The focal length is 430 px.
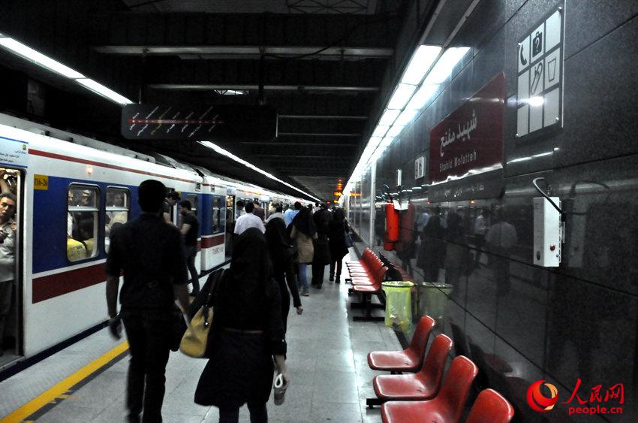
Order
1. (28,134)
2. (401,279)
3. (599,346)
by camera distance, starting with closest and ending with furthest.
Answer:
(599,346), (28,134), (401,279)

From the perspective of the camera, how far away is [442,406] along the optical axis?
2.79 meters

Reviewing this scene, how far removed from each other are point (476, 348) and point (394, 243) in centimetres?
414

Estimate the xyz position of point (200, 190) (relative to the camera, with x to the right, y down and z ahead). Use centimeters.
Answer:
(-267, -47, 967)

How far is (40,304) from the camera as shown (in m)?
4.41

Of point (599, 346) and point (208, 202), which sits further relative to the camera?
point (208, 202)

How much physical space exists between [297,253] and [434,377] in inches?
181

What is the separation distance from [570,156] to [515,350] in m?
1.13

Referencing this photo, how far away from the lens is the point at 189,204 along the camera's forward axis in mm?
7125

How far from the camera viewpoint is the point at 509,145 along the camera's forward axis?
255cm

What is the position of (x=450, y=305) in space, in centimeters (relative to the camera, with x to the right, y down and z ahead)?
(117, 83, 383)

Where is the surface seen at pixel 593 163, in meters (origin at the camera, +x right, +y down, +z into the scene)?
(1.11, -0.19, 1.74)

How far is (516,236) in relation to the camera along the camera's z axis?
2406 millimetres

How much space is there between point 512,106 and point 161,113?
5323 millimetres

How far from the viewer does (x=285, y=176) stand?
2570 cm

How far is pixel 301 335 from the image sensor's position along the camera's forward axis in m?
5.61

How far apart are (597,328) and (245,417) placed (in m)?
2.68

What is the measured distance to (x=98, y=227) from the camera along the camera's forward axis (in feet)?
18.0

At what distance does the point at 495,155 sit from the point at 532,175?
0.52 m

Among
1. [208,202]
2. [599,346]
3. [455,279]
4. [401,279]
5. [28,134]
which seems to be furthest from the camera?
[208,202]

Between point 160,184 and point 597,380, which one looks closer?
point 597,380

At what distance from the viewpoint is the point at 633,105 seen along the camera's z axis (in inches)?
60.1

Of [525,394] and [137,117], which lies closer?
[525,394]
